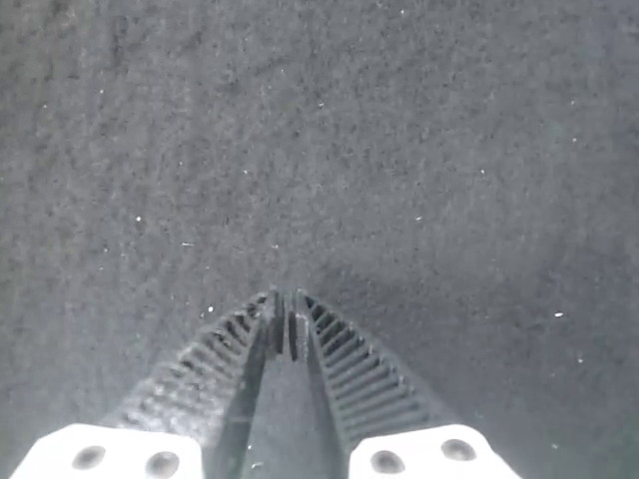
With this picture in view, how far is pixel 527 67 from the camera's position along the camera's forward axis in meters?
0.135

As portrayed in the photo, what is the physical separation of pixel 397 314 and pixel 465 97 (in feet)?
0.226

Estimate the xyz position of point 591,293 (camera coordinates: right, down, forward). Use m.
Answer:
(0.080, 0.017, 0.131)

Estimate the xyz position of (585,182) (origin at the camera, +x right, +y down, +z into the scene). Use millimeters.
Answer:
(80, -15, 133)

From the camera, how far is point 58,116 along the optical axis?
0.152 meters

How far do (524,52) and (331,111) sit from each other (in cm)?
6.0

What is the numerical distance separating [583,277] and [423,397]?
0.073 metres

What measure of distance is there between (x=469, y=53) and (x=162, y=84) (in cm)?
9.8

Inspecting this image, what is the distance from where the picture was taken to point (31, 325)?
0.149 meters

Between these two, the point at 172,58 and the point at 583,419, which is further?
the point at 172,58

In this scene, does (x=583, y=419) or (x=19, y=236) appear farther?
(x=19, y=236)

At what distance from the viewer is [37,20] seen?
155 mm

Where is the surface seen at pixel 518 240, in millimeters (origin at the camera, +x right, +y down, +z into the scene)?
(61, 2, 134)

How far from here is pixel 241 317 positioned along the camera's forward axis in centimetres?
11.4

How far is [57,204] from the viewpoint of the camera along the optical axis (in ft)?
0.492

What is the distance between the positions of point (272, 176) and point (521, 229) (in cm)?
7.7

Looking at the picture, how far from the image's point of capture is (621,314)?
129 millimetres

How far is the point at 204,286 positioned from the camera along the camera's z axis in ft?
0.470

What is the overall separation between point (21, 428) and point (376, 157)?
14.5 cm

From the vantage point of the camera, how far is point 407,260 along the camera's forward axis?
137 mm

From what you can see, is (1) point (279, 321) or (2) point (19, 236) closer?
(1) point (279, 321)
